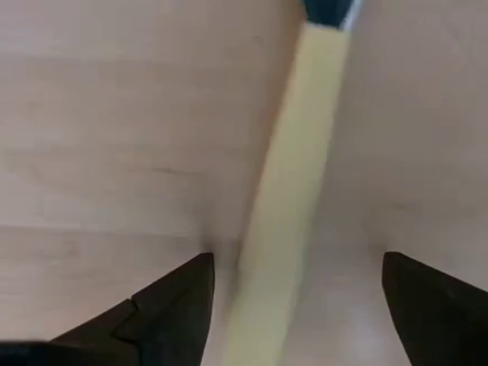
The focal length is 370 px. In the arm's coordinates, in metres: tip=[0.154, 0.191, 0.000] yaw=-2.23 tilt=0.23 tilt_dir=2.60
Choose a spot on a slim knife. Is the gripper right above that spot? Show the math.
Slim knife: at (283, 226)
Going straight down, the gripper lands at: (297, 261)
Error right in the picture ≈ -0.005 m
Error up in the picture ≈ 0.011 m
Picture right, in the arm's axes = (cos(yaw), sin(yaw)) = (cos(-2.23), sin(-2.23)) = (-0.612, -0.790)
Picture up, in the arm's axes = (-sin(yaw), cos(yaw)) = (0.790, -0.612)
Move = error right × picture right + error up × picture up = -0.005 × (-0.612, -0.790) + 0.011 × (0.790, -0.612) = (0.012, -0.003) m
Goal = tip + move = (0.154, 0.191) + (0.012, -0.003) = (0.166, 0.188) m
Distance to move = √(0.012² + (-0.003)²) = 0.012 m
Lined up (within 0.02 m)? 0.012 < 0.02, so yes
